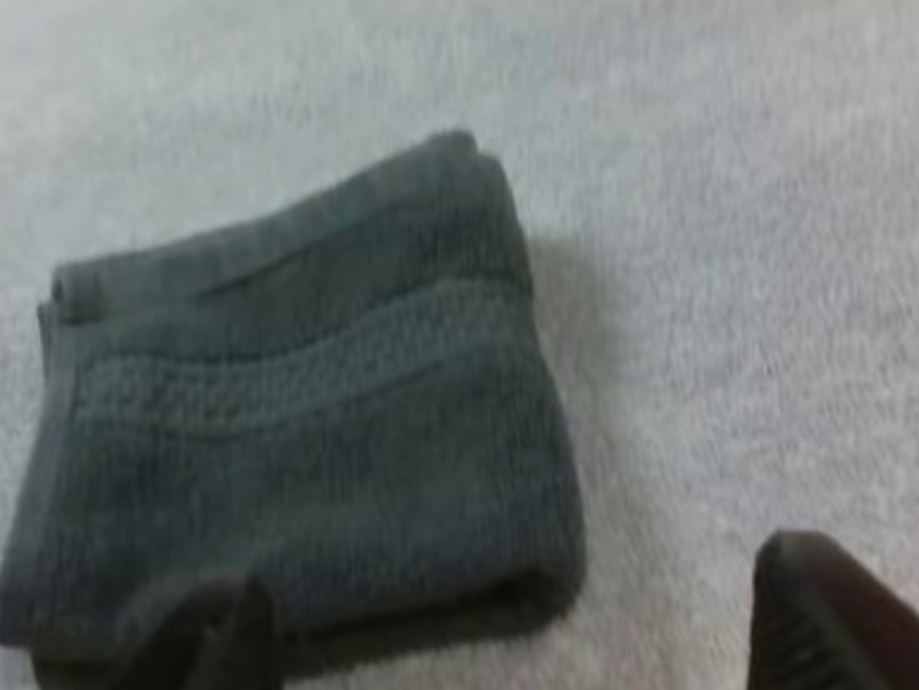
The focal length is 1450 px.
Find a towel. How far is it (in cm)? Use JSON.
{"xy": [299, 397], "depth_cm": 32.8}
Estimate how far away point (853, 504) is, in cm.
31.1
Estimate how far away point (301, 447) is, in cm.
32.0
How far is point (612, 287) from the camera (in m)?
0.364
